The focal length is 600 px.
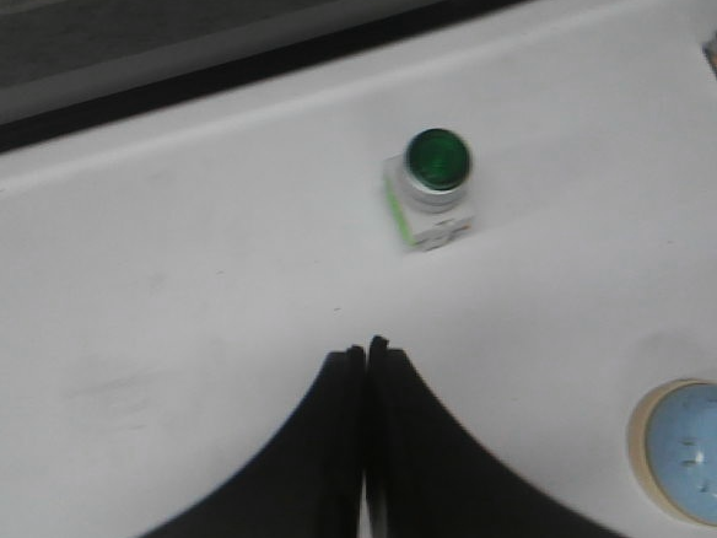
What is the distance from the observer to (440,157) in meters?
0.22

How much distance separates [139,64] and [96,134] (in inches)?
1.89

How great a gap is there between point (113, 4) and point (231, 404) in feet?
0.56

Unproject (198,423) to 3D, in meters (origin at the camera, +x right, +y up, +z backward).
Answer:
(-0.072, -0.069, -0.275)

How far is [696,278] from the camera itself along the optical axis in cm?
30.3

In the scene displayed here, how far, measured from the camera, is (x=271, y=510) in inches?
2.62

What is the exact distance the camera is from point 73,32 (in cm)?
22.8

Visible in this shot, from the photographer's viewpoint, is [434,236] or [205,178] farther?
[205,178]

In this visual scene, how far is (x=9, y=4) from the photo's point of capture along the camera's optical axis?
0.691 feet

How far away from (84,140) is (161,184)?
46 millimetres

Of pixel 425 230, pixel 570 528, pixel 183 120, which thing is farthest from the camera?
pixel 183 120

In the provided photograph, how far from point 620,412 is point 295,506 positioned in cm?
25.8

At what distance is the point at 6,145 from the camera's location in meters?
0.30

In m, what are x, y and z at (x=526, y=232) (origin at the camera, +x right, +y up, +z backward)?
(0.085, 0.018, -0.304)

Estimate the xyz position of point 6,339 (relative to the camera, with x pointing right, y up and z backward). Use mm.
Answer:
(-160, -32, -279)

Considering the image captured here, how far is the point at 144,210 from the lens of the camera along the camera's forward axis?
0.30 meters

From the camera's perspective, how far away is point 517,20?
13.12 inches

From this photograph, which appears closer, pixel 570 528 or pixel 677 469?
pixel 570 528

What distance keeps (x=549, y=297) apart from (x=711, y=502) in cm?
10.7

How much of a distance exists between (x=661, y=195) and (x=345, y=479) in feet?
0.95

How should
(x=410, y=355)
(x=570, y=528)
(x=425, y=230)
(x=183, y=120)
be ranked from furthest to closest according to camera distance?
1. (x=183, y=120)
2. (x=410, y=355)
3. (x=425, y=230)
4. (x=570, y=528)

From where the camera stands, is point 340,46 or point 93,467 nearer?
point 93,467

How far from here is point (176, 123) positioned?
0.31m
